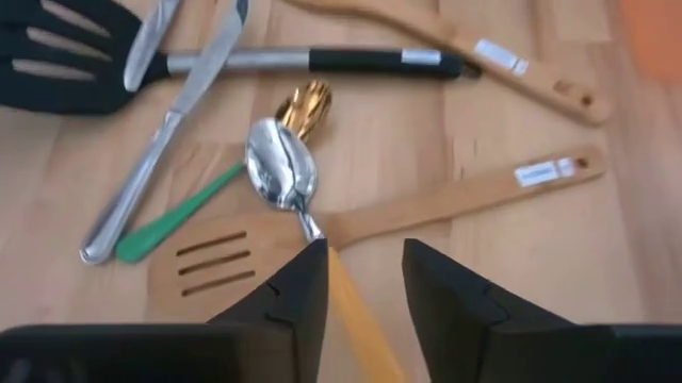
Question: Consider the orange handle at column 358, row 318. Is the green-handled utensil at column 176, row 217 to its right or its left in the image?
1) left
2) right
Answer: 1)

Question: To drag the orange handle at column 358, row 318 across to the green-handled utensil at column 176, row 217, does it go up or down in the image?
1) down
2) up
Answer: 2)

